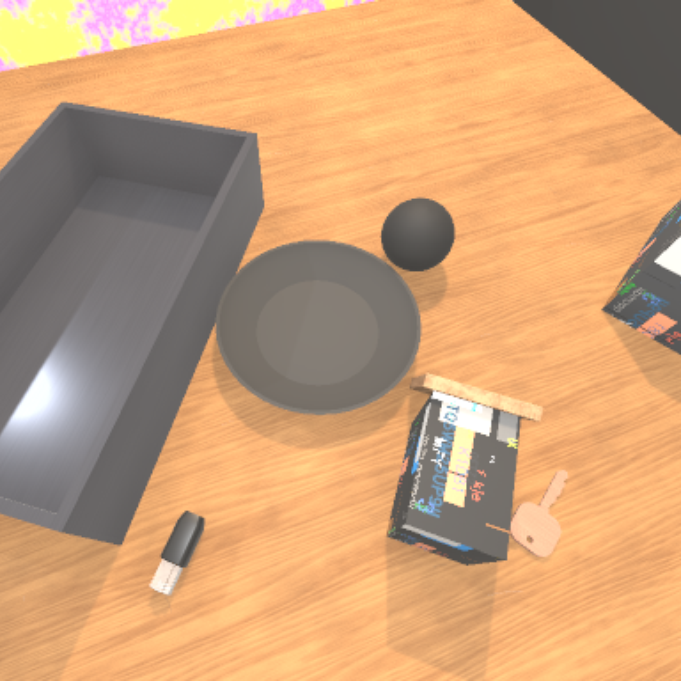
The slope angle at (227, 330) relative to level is 35 degrees.
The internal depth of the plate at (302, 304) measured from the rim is 17 millimetres.
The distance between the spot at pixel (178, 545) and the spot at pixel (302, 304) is 188 millimetres.
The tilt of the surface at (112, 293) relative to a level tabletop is 0 degrees.
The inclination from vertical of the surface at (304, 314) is 90 degrees.
